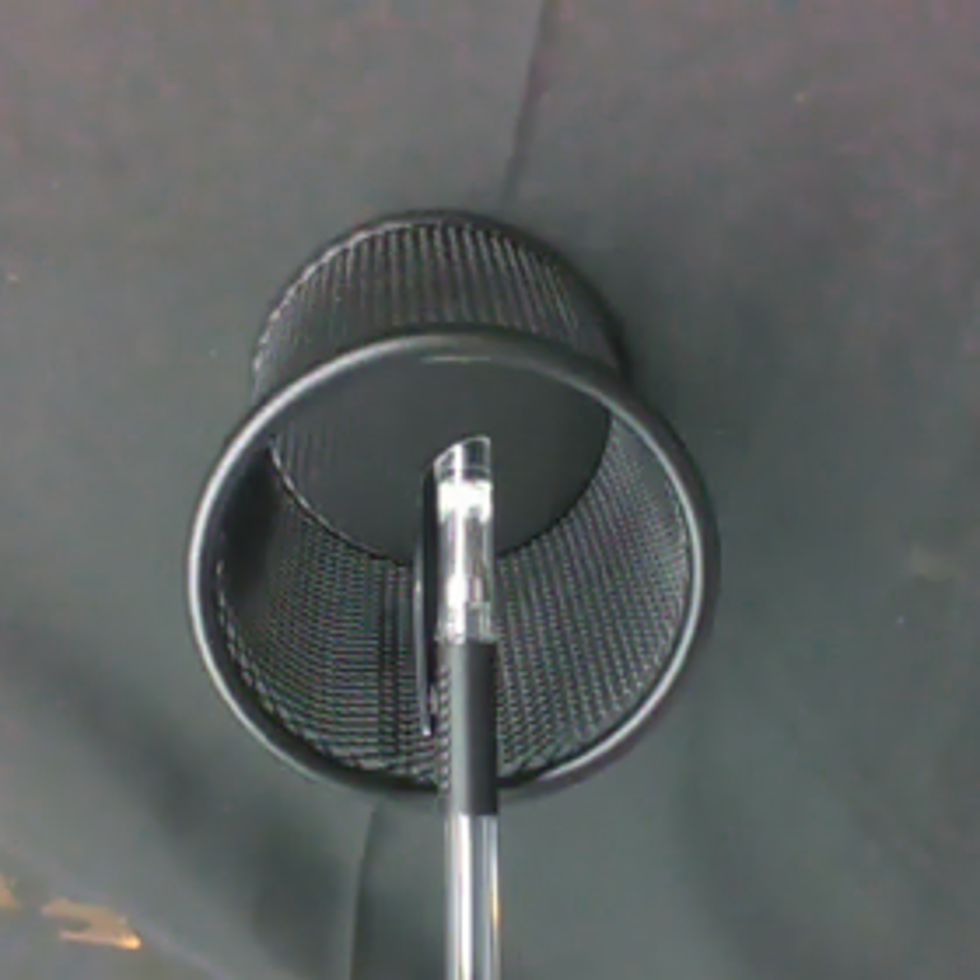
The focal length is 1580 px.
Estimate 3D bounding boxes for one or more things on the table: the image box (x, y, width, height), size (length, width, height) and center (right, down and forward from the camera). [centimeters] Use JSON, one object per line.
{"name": "black mesh pen holder", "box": [189, 214, 525, 584], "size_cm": [8.7, 8.6, 9.5], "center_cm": [-0.9, -0.1, 30.9]}

